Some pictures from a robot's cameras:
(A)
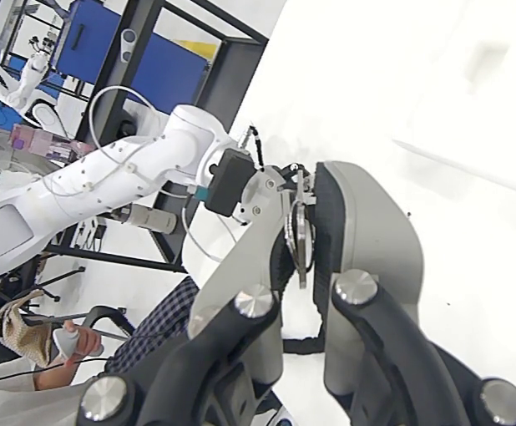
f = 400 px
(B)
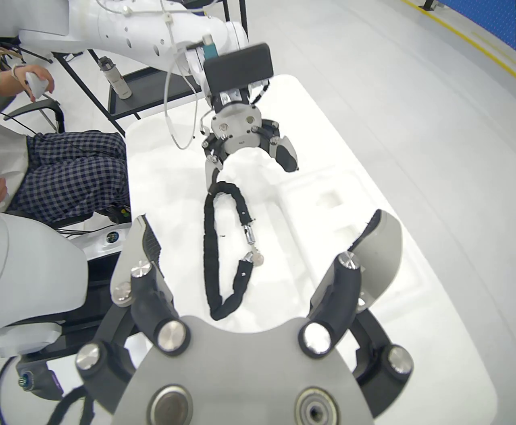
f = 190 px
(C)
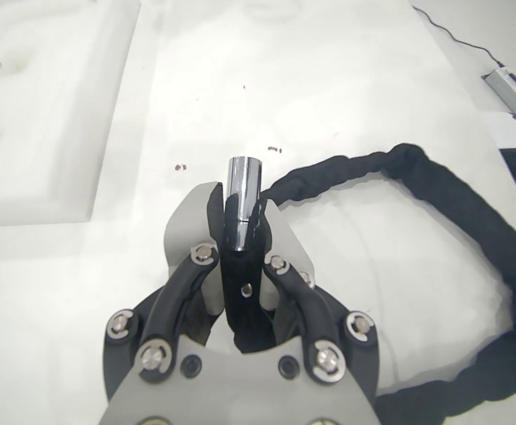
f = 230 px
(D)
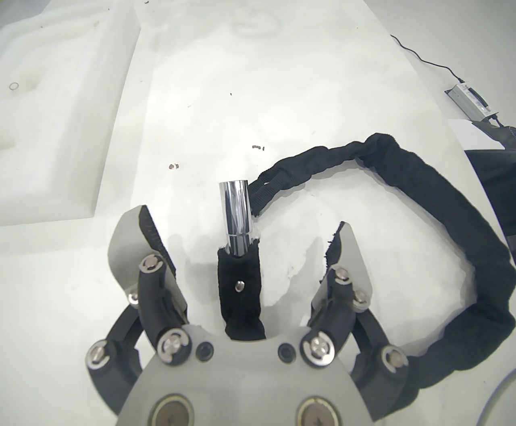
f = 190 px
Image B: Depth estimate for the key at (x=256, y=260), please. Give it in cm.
41.7 centimeters
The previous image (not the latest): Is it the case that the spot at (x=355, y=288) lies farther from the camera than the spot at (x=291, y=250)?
Yes
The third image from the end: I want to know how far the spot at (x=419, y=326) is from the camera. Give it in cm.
33.4 centimeters
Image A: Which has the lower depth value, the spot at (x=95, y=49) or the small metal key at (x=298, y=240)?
The small metal key at (x=298, y=240)
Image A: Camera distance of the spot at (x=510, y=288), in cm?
33.0 centimeters
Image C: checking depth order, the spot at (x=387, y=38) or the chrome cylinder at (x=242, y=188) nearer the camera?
The chrome cylinder at (x=242, y=188)
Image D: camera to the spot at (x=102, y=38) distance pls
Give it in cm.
18.9 centimeters
